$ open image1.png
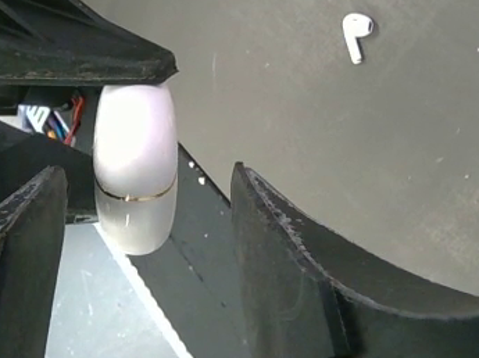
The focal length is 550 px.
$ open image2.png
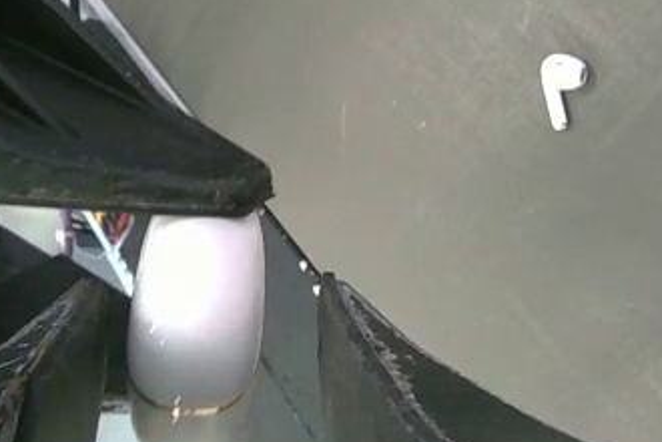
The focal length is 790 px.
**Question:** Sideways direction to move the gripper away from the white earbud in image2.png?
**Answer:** left

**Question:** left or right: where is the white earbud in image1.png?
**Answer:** right

